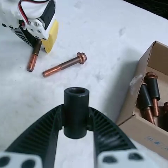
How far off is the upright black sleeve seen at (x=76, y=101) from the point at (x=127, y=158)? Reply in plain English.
About 6.0 cm apart.

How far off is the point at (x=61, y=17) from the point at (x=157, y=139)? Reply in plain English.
About 26.5 cm apart.

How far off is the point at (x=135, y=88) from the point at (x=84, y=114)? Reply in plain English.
About 10.4 cm apart.

